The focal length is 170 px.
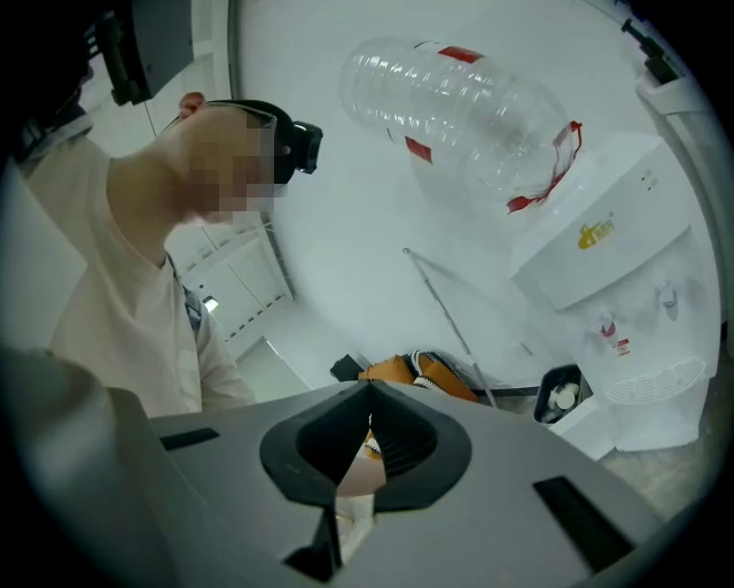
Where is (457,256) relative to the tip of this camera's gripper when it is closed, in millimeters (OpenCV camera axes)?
(328, -198, 481)

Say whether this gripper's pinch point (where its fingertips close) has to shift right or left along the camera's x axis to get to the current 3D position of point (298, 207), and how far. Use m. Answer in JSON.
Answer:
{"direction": "left", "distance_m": 0.519}

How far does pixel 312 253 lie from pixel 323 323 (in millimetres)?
1781

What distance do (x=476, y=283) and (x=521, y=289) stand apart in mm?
401

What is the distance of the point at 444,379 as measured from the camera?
931 mm

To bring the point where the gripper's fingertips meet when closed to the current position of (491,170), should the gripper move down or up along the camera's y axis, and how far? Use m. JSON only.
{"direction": "up", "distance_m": 0.264}

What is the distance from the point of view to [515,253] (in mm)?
251

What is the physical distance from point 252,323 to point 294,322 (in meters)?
0.887

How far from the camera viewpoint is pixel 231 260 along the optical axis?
1.705m

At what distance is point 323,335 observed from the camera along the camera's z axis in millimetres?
3087

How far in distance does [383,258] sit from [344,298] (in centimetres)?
80.4

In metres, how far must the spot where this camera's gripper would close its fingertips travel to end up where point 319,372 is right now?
3.153

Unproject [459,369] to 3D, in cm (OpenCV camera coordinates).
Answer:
(59.0, 47.7, 101.4)

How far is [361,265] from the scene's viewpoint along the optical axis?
3.546 feet

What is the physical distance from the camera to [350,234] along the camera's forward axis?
3.141ft

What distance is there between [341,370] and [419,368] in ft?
5.994

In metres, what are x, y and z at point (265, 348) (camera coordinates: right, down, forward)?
(-2.057, 1.036, 3.076)

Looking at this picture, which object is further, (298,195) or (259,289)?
(259,289)

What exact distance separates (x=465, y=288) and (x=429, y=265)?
0.175 m

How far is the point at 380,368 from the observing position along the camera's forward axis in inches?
52.55

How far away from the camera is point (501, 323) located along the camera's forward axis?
606mm

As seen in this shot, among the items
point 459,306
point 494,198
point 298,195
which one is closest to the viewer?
point 494,198

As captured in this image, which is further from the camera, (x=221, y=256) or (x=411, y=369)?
(x=221, y=256)

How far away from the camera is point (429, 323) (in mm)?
952

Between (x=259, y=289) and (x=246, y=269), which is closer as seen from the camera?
(x=246, y=269)

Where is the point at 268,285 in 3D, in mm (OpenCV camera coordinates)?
(-1772, -194, 2819)

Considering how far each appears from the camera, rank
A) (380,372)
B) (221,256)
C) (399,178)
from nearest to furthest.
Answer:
1. (399,178)
2. (380,372)
3. (221,256)
